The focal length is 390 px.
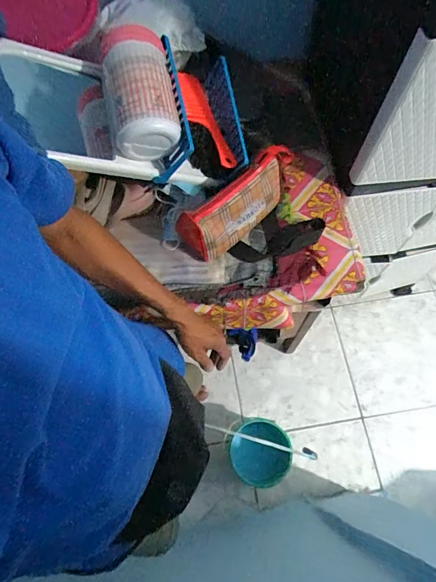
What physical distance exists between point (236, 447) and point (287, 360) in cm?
39.8

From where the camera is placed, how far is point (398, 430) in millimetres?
1321

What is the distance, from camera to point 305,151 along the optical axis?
85.0 centimetres

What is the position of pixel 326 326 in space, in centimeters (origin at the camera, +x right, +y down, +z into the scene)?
(40.6, 13.4, 145.3)

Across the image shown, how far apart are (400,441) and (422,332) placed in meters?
0.406

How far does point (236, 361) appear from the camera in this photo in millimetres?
1411

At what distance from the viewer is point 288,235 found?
75.8 centimetres

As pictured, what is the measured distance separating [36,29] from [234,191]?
49.2 centimetres

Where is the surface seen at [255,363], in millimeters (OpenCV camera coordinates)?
(138, 266, 1421)

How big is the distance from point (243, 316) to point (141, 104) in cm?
40.7

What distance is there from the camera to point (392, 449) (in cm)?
130.7

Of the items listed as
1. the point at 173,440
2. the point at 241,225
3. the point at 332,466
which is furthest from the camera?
the point at 332,466

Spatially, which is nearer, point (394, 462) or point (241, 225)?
point (241, 225)

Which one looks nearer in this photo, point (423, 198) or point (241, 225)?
point (241, 225)

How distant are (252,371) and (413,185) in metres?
0.839

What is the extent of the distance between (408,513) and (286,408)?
0.552 meters

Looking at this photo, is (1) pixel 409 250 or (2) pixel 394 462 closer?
(1) pixel 409 250

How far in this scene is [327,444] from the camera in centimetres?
131.3

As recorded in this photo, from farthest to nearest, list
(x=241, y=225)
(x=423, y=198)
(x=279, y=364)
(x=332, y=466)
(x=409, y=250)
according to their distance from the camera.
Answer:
(x=279, y=364), (x=332, y=466), (x=409, y=250), (x=423, y=198), (x=241, y=225)

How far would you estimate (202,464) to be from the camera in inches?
21.43

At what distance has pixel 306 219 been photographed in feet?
2.568

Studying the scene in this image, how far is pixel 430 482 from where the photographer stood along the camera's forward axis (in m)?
1.246

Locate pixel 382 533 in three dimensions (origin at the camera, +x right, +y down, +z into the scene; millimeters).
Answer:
(314, 464, 741)
